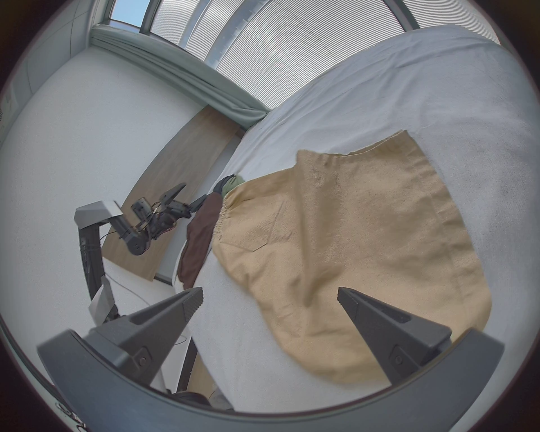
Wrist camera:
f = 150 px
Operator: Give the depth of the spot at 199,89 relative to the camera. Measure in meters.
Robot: 0.92
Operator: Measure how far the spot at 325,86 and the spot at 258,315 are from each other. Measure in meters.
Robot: 0.81
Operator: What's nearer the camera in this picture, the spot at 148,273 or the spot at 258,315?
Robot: spot at 258,315
